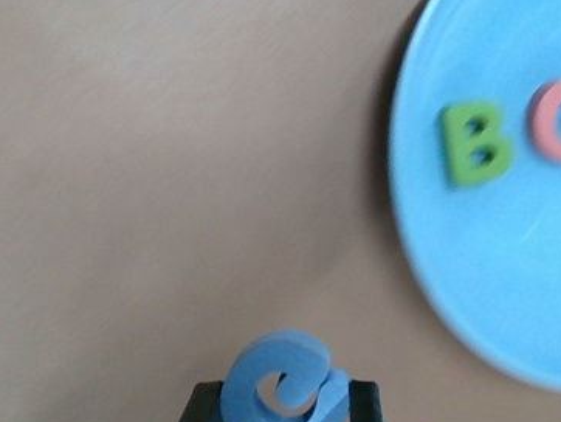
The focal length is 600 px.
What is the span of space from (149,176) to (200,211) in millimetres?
22

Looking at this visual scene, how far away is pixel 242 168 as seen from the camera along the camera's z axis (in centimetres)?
22.0

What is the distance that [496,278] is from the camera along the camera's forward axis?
0.23 metres

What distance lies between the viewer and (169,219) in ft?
0.72

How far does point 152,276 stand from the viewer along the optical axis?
0.22 metres

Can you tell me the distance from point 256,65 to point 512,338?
0.466 ft

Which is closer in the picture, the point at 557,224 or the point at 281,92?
the point at 281,92

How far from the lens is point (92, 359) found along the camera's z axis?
0.22 meters

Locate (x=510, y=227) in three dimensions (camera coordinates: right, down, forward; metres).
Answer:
(0.092, 0.007, 0.235)

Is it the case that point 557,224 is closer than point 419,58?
No

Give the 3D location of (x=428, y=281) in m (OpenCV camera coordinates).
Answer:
(0.052, 0.025, 0.209)

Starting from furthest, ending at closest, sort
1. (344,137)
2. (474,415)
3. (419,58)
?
(474,415), (344,137), (419,58)

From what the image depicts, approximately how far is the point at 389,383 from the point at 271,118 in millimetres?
117

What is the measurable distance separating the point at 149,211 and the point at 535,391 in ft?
0.59

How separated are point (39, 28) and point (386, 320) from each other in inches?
6.47

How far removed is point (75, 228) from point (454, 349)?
0.15m

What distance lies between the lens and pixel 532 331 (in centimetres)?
23.4

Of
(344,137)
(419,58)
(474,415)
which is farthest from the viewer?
(474,415)

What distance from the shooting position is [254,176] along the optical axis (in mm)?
221

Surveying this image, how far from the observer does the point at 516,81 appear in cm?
22.5

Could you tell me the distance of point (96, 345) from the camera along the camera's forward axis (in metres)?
0.22

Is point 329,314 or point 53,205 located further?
point 329,314

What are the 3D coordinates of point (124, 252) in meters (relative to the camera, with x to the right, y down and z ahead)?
(-0.055, 0.015, 0.219)
